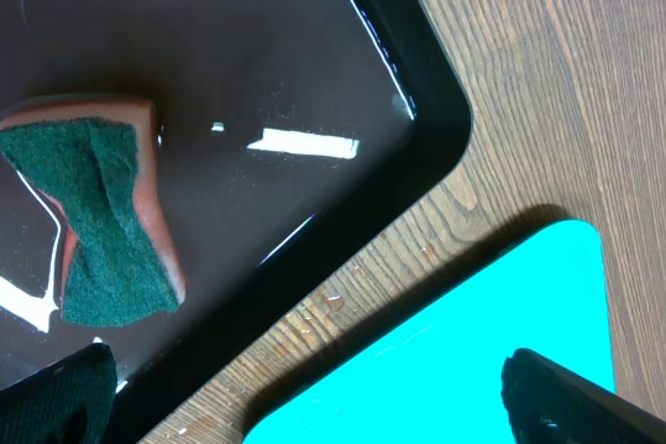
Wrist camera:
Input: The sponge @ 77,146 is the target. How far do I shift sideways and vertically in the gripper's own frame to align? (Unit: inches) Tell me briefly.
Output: It's 3.2 inches left and 1.4 inches up.
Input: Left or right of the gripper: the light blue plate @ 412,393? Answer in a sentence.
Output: To reach the light blue plate @ 412,393, the hand has to go right.
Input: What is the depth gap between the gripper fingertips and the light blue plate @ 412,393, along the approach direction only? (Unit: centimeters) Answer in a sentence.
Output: Measured along the approach axis, the fingertips are short of the light blue plate @ 412,393 by 15.2 centimeters.
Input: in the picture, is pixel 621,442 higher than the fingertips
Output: No.
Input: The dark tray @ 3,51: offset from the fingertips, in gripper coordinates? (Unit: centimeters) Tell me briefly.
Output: Shift 11.2 centimeters left, 6.5 centimeters up and 8.8 centimeters forward.
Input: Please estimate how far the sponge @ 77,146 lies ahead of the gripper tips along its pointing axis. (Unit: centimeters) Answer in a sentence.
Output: Along the tool axis, the sponge @ 77,146 sits beyond the tool tip by 6.8 centimeters.
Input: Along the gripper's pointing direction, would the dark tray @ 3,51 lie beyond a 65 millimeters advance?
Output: yes
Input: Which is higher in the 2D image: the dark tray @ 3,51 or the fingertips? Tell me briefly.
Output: The dark tray @ 3,51 is higher in the 2D image.
